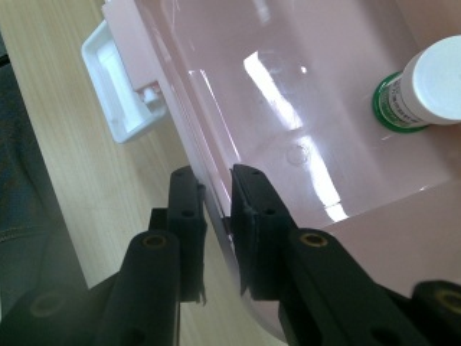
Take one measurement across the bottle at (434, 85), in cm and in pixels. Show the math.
Real size ≈ 3.7 cm
Endpoints: (427, 50), (442, 125)
Apparent size = √((442 − 427)² + (125 − 50)²) = 76 px
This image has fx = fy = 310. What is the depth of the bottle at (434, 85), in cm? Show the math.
Distance = focal length × real size / apparent size = 310 × 3.7 / 76 = 15.1 cm
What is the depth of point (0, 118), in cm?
31.9
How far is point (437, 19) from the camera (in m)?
0.187
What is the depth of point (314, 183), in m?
0.208
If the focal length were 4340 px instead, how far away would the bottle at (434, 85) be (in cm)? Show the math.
Distance = focal length × real size / apparent size = 4340 × 3.7 / 76 = 211.3 cm
